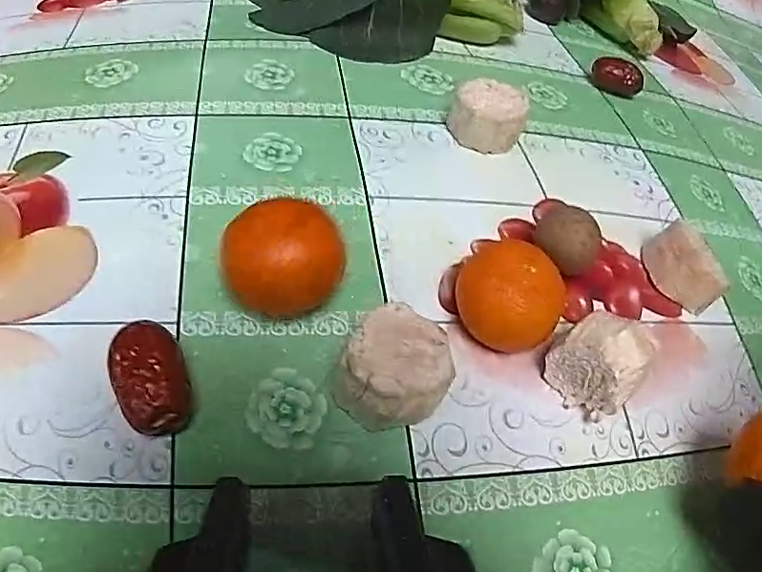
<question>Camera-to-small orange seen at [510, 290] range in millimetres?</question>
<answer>146 mm</answer>
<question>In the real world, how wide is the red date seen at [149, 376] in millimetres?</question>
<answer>18 mm</answer>
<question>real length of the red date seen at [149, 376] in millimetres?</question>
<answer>28 mm</answer>
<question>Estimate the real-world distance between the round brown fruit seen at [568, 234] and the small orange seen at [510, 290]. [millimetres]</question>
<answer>38 mm</answer>
